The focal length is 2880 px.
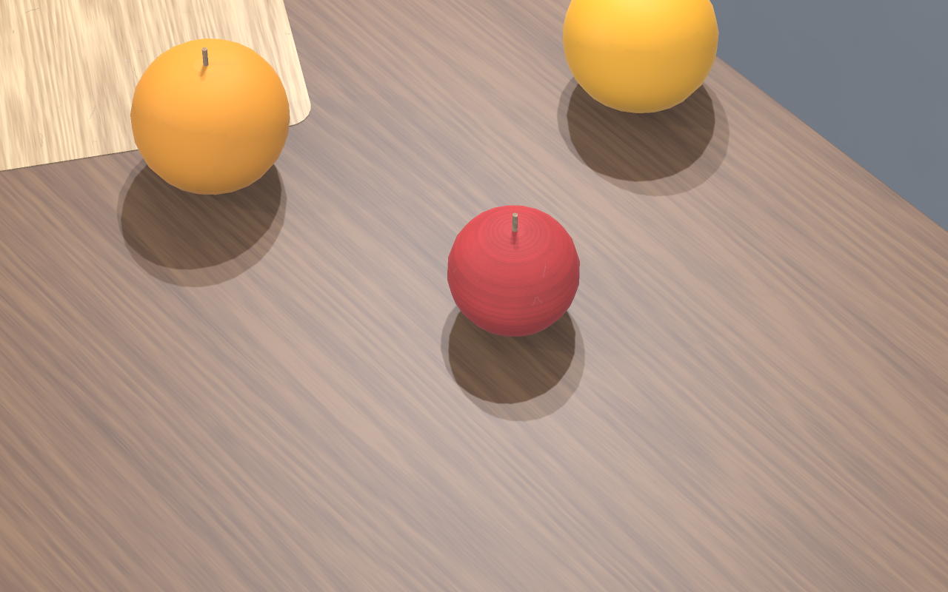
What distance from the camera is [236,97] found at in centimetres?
136.2

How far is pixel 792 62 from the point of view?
199.3cm

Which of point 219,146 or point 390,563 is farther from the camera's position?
point 219,146

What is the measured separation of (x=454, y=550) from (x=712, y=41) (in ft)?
1.00

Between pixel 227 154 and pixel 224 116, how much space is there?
0.02m

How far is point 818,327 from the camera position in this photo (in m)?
1.36

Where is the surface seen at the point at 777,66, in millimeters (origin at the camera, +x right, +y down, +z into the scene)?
(211, -160, 2009)

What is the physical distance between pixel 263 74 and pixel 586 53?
6.28 inches

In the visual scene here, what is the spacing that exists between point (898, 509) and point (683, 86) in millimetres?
251

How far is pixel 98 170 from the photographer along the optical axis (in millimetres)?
1421

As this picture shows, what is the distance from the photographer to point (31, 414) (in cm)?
132.0

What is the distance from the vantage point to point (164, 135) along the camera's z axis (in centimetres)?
136.4

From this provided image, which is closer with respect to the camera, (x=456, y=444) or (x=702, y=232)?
(x=456, y=444)

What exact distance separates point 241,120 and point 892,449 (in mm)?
340

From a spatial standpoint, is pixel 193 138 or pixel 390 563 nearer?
pixel 390 563

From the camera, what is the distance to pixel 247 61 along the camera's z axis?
137.7 centimetres

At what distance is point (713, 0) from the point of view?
2.03 meters

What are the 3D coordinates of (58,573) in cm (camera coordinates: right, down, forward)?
(-18.2, 12.2, 126.2)

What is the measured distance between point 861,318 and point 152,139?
0.35 metres

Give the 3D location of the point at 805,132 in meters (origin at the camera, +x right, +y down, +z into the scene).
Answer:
(0.166, -0.082, 1.442)

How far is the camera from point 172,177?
1.38 m
